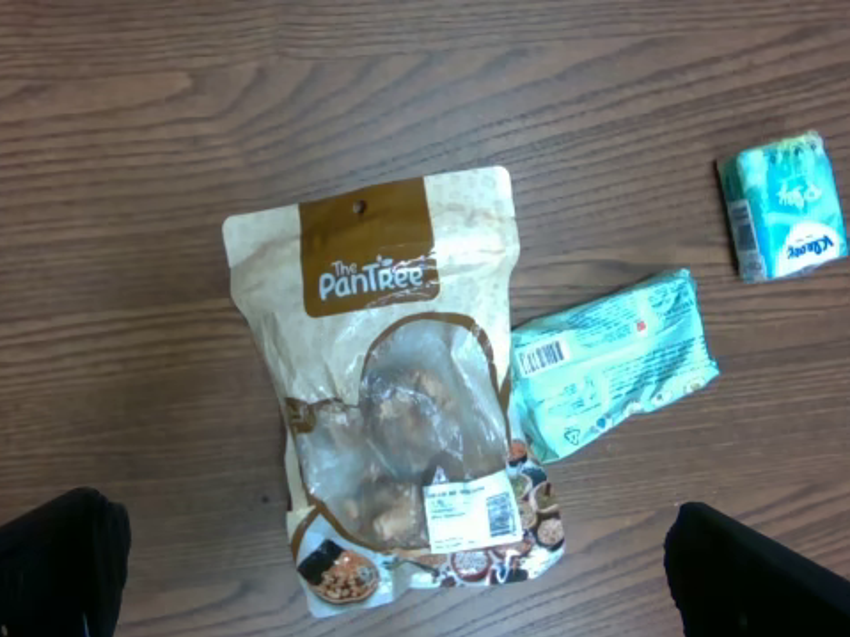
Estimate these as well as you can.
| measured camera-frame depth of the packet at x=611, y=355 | 320 mm |
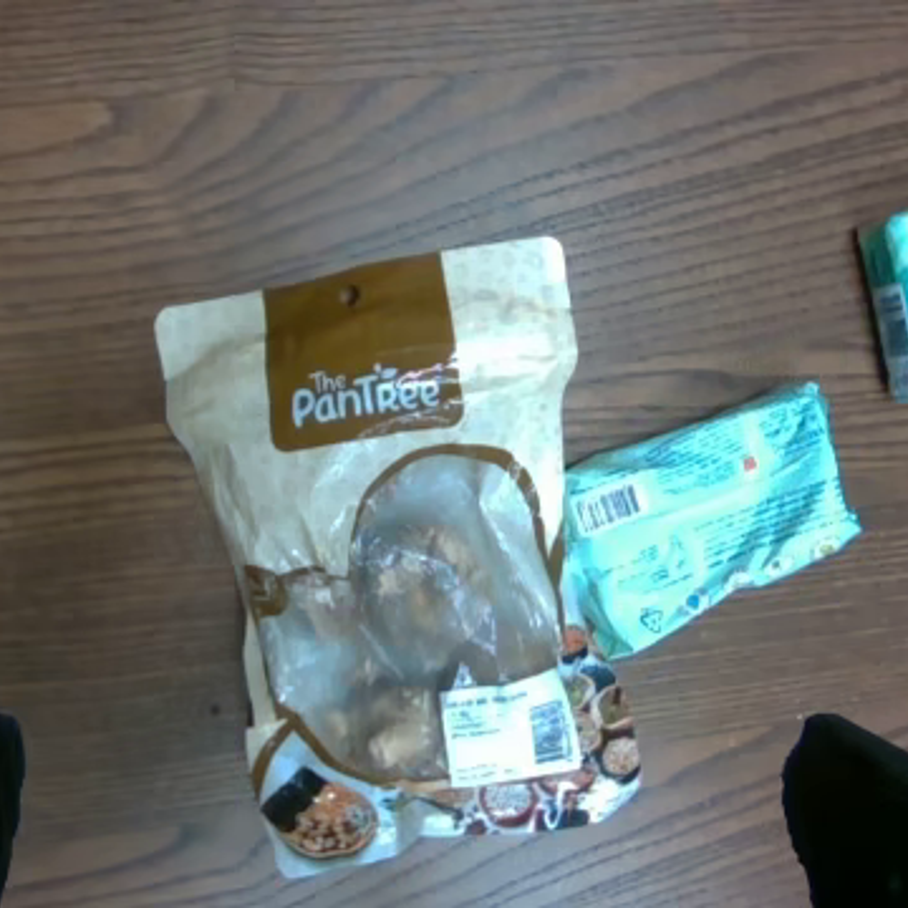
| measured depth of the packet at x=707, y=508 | 320 mm |
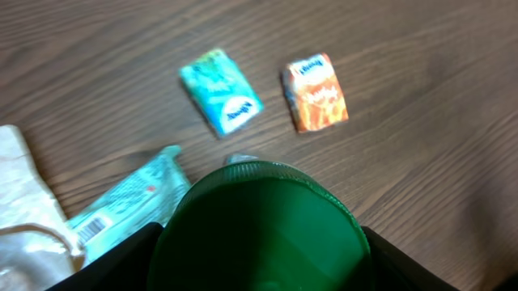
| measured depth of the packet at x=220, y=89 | 249 mm |
